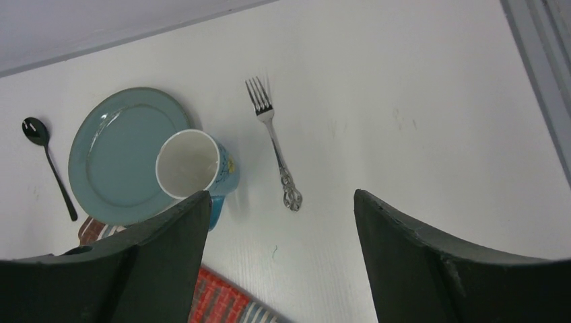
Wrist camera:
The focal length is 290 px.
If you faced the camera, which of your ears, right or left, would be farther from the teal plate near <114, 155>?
left
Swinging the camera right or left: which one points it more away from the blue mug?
right
